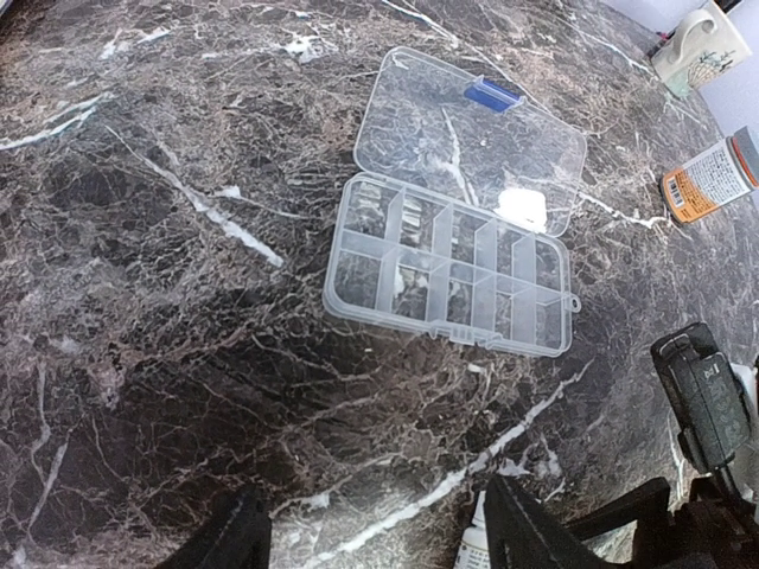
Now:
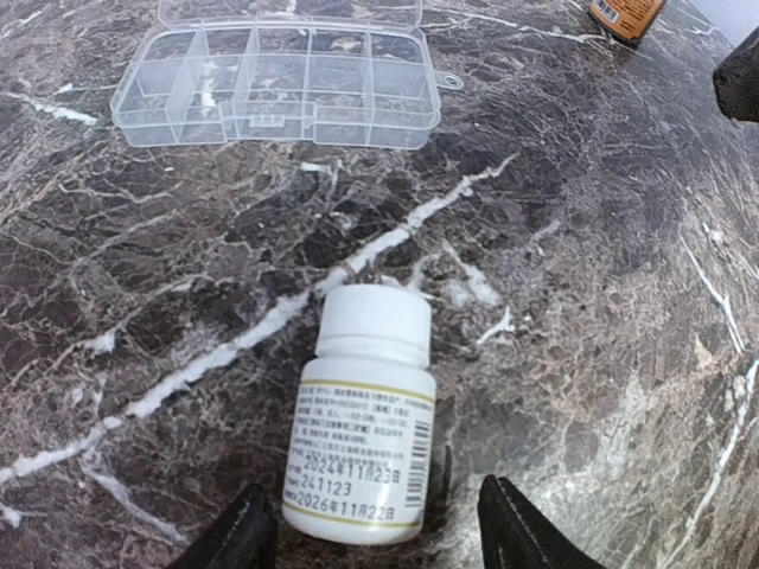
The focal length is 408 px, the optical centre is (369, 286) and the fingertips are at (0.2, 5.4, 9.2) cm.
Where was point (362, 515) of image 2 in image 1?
out of view
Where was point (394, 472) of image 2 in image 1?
out of view
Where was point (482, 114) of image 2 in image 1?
[579, 321]
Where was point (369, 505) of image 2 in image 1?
out of view
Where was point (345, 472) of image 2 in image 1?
out of view
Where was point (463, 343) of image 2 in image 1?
[538, 500]
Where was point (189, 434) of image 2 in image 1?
[383, 561]
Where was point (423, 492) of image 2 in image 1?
out of view
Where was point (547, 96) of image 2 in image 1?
[619, 299]
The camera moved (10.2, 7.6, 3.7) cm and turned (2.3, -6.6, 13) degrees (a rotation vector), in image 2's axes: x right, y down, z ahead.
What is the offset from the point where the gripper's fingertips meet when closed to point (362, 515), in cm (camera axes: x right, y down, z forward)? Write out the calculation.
In image 1: out of view, so can't triangulate
Depth by eye ≈ 7.3 cm
Right of the camera ≈ -0.1 cm
Down from the camera ≈ 4.6 cm
From the fingertips = (right, down, depth) - fingertips = (-0.1, 4.6, 7.3) - (0.2, 5.4, 9.2) = (-0.3, -0.8, -1.9) cm
Between the fingers? maybe
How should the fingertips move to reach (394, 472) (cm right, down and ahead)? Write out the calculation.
In image 1: out of view, so can't triangulate
Depth by eye ≈ 7.8 cm
Right of the camera ≈ 0.5 cm
Down from the camera ≈ 3.8 cm
From the fingertips = (right, down, depth) - fingertips = (0.5, 3.8, 7.8) - (0.2, 5.4, 9.2) = (0.3, -1.6, -1.4) cm
Between the fingers? no
